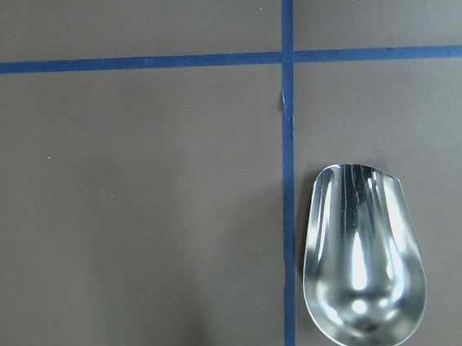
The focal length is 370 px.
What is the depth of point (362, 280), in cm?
32.7
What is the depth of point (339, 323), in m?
0.33
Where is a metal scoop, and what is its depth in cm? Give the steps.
Pixel: (364, 257)
Edges: (303, 266), (423, 266)
Size in pixels = 423 - 303 = 120 px
Real size ~ 10.3 cm
Depth = focal length * real size / size in pixels = 370 * 10.3 / 120 = 31.8 cm
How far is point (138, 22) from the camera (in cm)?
33.0
